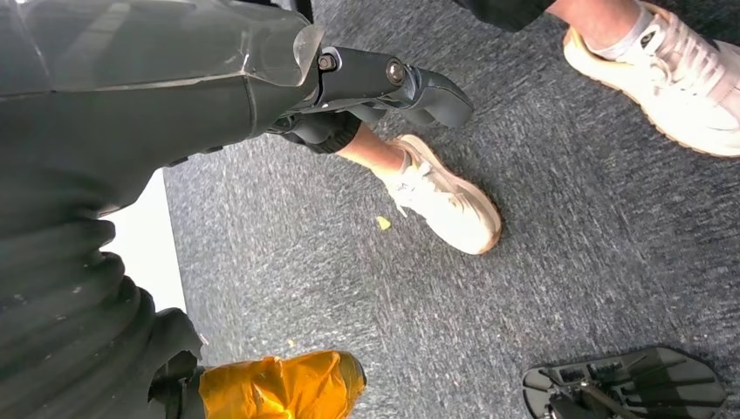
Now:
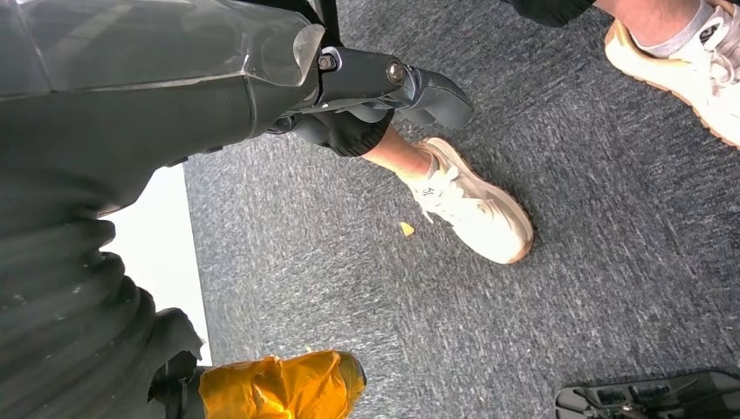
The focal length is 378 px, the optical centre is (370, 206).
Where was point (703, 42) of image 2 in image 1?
[644, 47]
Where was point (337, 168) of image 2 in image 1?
[315, 164]
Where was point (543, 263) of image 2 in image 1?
[510, 252]
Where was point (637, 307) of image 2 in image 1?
[595, 292]
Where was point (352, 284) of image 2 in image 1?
[331, 278]
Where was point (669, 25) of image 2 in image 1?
[614, 31]
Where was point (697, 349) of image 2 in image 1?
[646, 328]
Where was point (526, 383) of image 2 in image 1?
[497, 366]
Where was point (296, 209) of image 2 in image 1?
[276, 206]
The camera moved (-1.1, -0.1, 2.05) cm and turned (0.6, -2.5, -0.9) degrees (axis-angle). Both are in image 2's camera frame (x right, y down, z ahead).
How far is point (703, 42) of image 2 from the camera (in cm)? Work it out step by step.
Match in image 1: (644, 47)
Lens distortion: small
With the camera's turn undone = (644, 47) rotated by (-0.6, 2.5, 0.9) degrees = (671, 51)
Parallax in x = 671 − 703 = -32 px
Pixels from centre = 671 − 370 = 301 px
Depth = (focal length × move right − pixels from centre × move ahead) ÷ parallax = (378 × (-1.1) − 301 × 2.05) ÷ (-32) = (-415.8 − 617.05) ÷ (-32) = -1032.85 ÷ (-32) = 32.3 cm
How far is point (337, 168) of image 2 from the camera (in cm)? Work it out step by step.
Match in image 1: (315, 164)
Lens distortion: small
With the camera's turn undone = (315, 164) rotated by (-0.6, 2.5, 0.9) degrees = (332, 167)
Parallax in x = 332 − 337 = -5 px, too small to triangulate
Depth ≈ 76.2 cm
